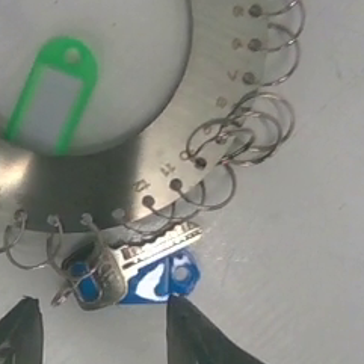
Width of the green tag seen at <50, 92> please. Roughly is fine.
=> 2 cm.
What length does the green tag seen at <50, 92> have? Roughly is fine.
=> 4 cm.
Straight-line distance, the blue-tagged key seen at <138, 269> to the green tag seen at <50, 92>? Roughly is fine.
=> 7 cm.
